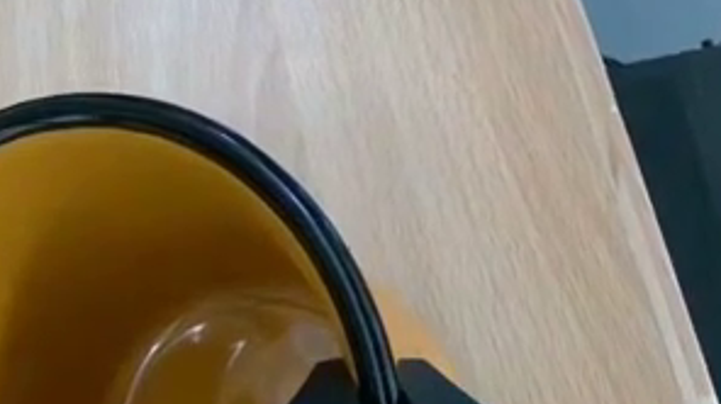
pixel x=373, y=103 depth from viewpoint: 23.8cm
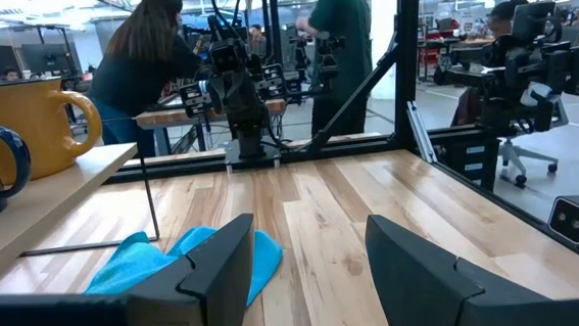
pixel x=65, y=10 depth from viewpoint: 438.6cm
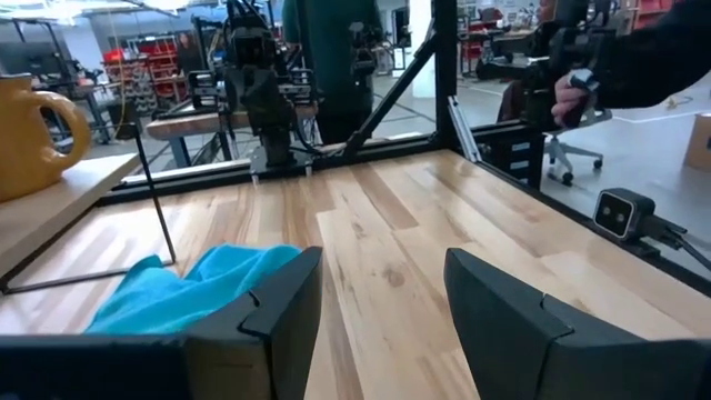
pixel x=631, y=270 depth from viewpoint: 35.8cm
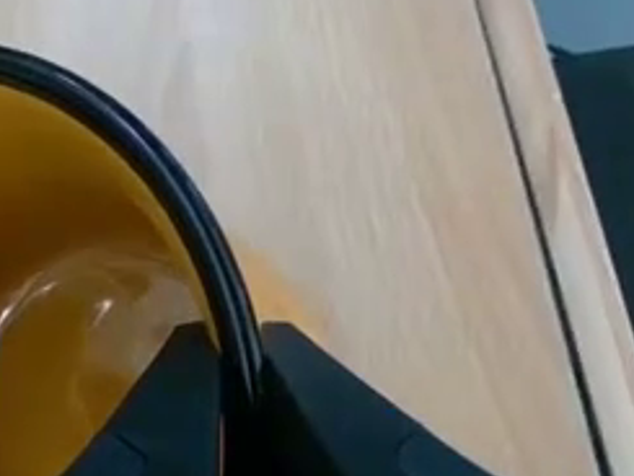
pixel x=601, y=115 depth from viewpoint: 78.3cm
